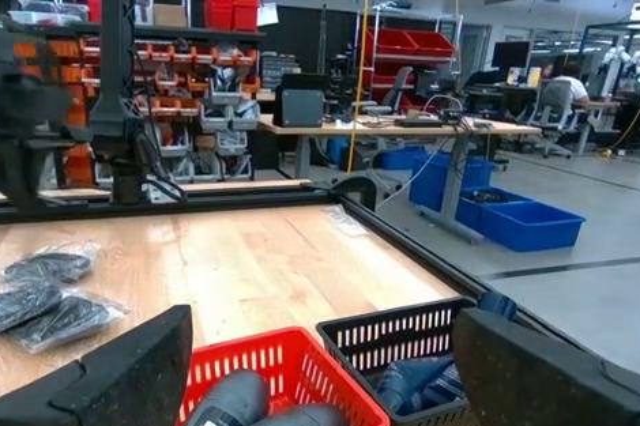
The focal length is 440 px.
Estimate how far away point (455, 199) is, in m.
3.123
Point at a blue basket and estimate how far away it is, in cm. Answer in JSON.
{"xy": [530, 226], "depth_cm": 276.9}
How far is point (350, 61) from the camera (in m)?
4.758
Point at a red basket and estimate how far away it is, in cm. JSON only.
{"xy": [282, 353], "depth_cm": 32.4}
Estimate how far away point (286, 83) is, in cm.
221.7
